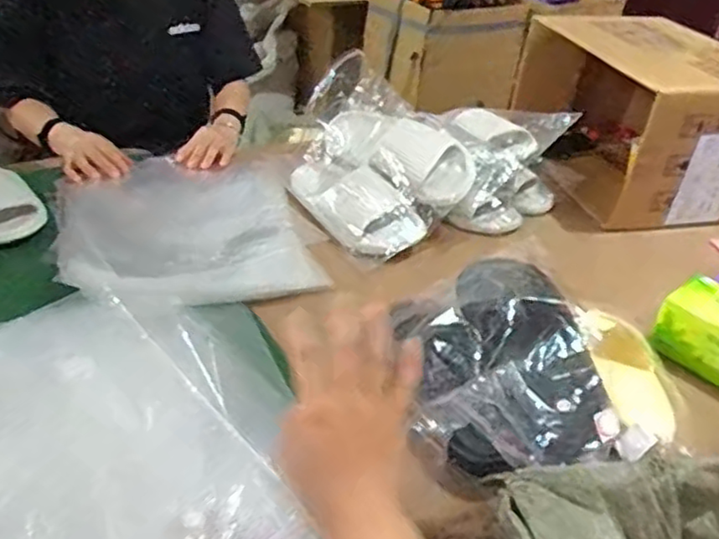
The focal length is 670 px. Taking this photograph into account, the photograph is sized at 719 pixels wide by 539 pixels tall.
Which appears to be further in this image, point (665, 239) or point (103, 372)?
point (665, 239)

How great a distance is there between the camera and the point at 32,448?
0.588m

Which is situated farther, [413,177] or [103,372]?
[413,177]

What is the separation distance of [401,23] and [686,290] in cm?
147.0

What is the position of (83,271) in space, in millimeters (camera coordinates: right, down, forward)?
(-321, 2, 776)

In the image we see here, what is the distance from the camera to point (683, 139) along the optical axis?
0.970 meters

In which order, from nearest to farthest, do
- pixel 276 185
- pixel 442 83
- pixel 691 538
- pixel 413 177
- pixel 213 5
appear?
pixel 691 538 < pixel 413 177 < pixel 276 185 < pixel 213 5 < pixel 442 83

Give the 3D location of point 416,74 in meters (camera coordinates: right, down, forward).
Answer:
(0.163, -0.553, 1.903)

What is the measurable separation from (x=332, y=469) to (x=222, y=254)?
0.497 metres

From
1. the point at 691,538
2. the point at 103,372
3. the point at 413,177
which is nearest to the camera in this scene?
the point at 691,538

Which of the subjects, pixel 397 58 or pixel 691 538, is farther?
pixel 397 58

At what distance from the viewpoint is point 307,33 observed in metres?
2.496

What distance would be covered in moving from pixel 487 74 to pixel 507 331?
1462mm

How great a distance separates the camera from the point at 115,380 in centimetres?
65.4

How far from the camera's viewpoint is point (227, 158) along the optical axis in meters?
1.119

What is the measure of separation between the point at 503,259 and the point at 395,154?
0.852ft

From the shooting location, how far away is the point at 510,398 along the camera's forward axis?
2.071 ft

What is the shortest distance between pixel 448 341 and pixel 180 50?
83.9cm

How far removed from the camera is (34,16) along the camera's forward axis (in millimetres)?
1201

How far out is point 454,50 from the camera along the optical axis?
2.015 meters

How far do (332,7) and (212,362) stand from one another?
2061mm

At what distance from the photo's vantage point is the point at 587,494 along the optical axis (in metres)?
0.549

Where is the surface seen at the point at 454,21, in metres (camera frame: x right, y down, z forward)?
(0.285, -0.745, 2.012)
